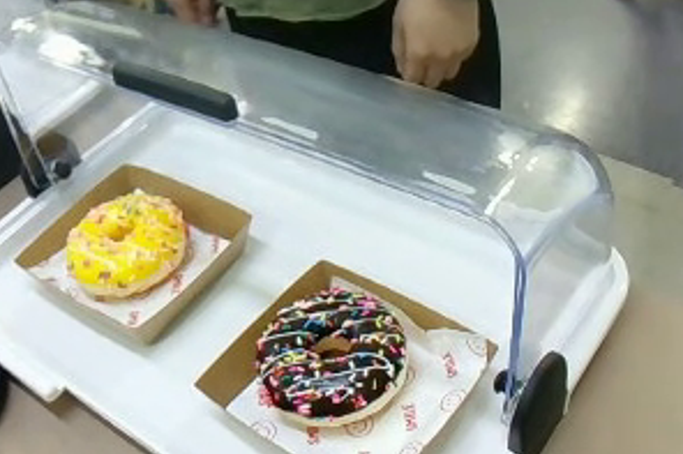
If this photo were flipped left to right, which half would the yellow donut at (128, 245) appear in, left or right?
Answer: right
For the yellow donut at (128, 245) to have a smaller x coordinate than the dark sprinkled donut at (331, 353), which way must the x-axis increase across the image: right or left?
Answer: right
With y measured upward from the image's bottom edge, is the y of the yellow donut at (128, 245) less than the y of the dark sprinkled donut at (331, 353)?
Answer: no
